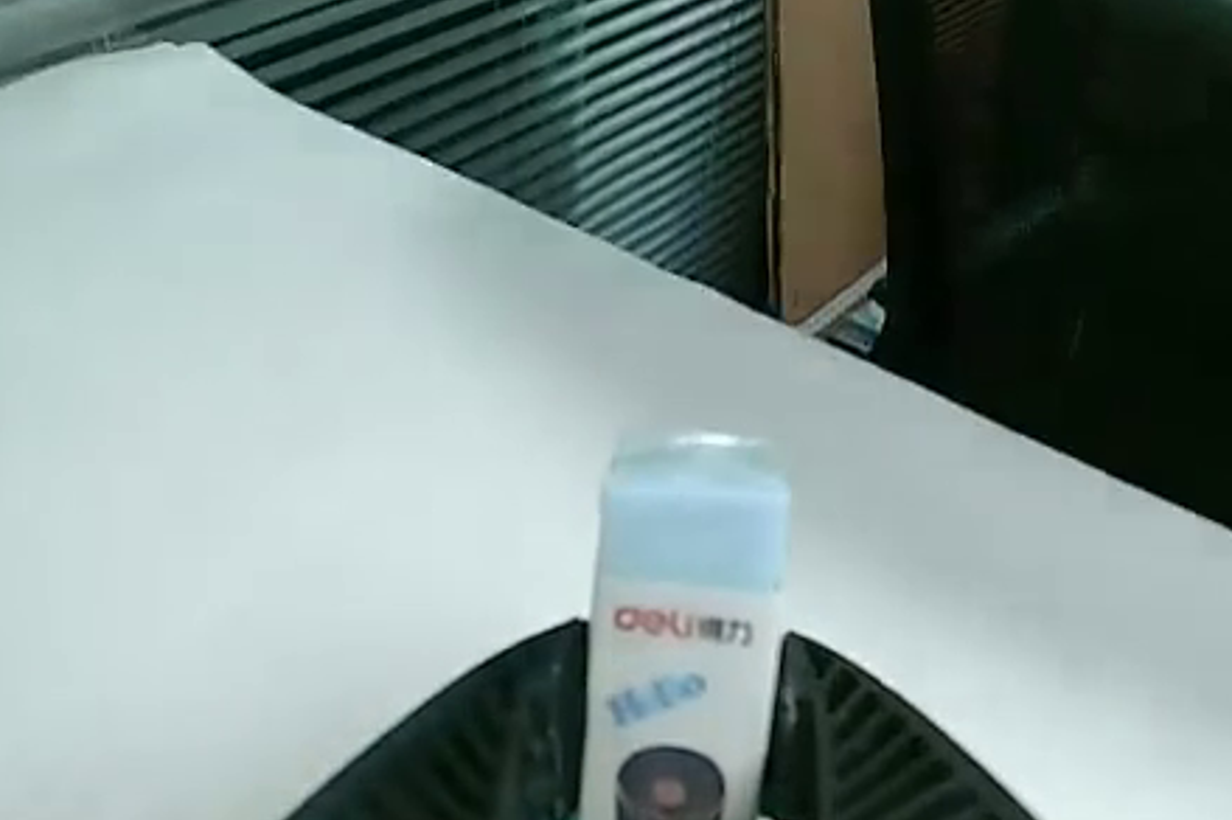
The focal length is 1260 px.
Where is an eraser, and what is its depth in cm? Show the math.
Pixel: (686, 624)
Opposite edges: (589, 722), (768, 735)
Apparent span = √((768 − 589)² + (735 − 722)²) = 179 px
Real span ≈ 1.8 cm
Distance from the camera = focal length × real span / apparent span = 1260 × 1.8 / 179 = 12.7 cm
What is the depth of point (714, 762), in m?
0.127
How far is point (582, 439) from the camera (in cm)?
44.4
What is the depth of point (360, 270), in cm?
50.4
